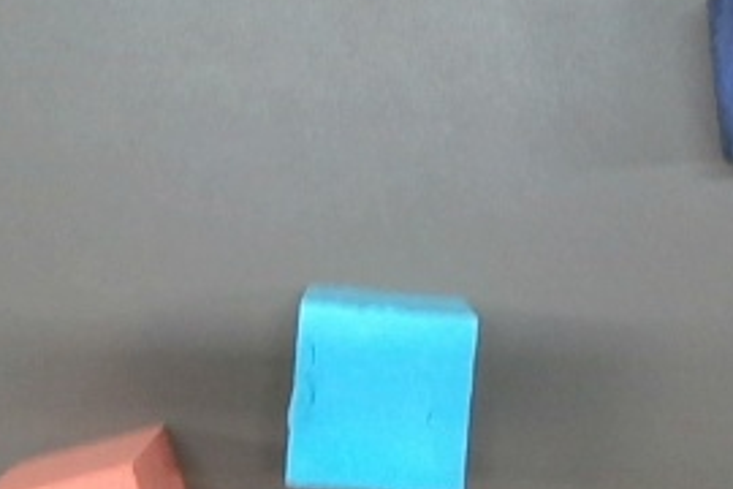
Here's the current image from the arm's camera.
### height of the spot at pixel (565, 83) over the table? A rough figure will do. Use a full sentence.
The spot at pixel (565, 83) is 0 mm above the table.

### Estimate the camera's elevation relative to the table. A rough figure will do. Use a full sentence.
The camera is 391 mm above the table.

